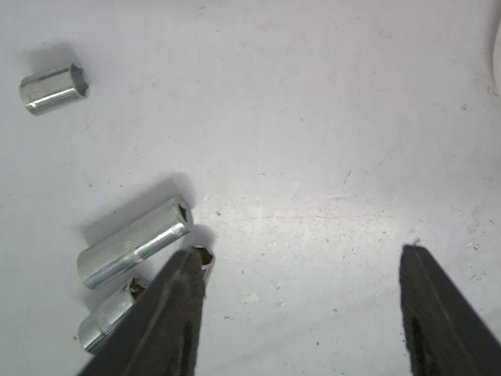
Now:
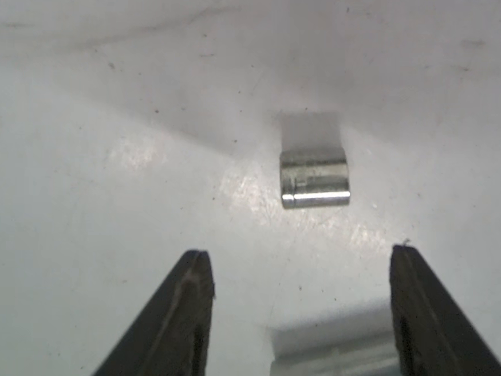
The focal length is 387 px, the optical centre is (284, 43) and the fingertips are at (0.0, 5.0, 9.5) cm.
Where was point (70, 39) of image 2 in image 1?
out of view
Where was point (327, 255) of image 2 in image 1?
[102, 151]
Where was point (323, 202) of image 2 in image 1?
[57, 100]
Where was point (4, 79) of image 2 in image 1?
out of view
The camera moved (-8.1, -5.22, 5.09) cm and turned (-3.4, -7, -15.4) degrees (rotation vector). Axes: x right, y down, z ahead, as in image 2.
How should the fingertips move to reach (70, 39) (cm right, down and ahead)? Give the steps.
Match in image 1: out of view, so can't triangulate
Estimated depth ≈ 11.0 cm
Right of the camera = (x − centre x) × depth ÷ focal length = (70 − 284) × 11.0 ÷ 387 = -6.1 cm
Down from the camera = (y − centre y) × depth ÷ focal length = (39 − 43) × 11.0 ÷ 387 = -0.1 cm
From the fingertips = (right, down, depth) − fingertips = (-6.1, -0.1, 11.0) − (0.0, 5.0, 9.5) = (-6.1, -5.1, 1.5) cm
If I closed now, would that point be between the fingertips? no
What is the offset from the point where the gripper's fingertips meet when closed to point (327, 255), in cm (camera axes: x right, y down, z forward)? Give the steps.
Match in image 1: (102, 151)
Lens distortion: small
With the camera's turn undone = (102, 151) rotated by (3.4, 7, 15.4) degrees = (141, 79)
Parallax in x = 141 − 327 = -186 px
Pixels from centre = 141 − 284 = -143 px
Depth = (focal length × move right − pixels from centre × move ahead) ÷ parallax = (387 × (-8.1) − (-143) × 5.09) ÷ (-186) = (-3134.7 − (-727.87)) ÷ (-186) = -2406.83 ÷ (-186) = 12.9 cm
Right of the camera ≈ 1.4 cm
Down from the camera ≈ 6.6 cm
From the fingertips = (right, down, depth) − fingertips = (1.4, 6.6, 12.9) − (0.0, 5.0, 9.5) = (1.4, 1.6, 3.4) cm
If I closed now, would that point be between the fingertips? no
